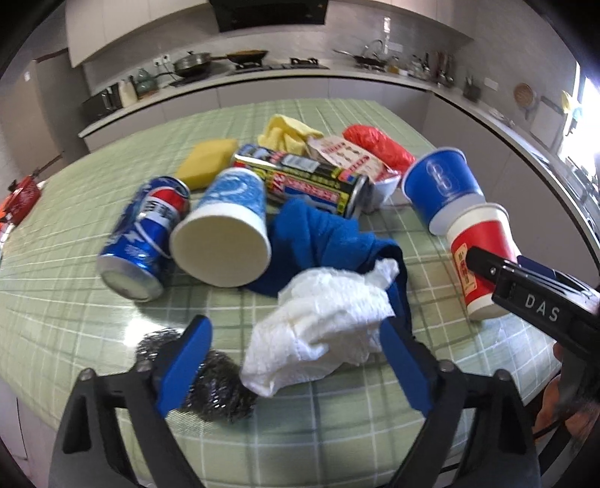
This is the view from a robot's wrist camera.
### From where this photo was taken, how far away is the red bag seen at (375, 143)?
(A) 15 cm (B) 24 cm (C) 10 cm
B

### So how far away from us is the light-blue cup seen at (225, 240) in this picture?
(A) 28 cm (B) 40 cm (C) 14 cm (D) 20 cm
C

### Figure out whether the Pepsi can seen at (146, 233) or the black can seen at (304, 180) is nearer the camera.
(A) the black can (B) the Pepsi can
B

### If I'm looking through this camera, how far away is the yellow sponge seen at (206, 161)?
(A) 16 cm (B) 10 cm (C) 26 cm (D) 42 cm
C

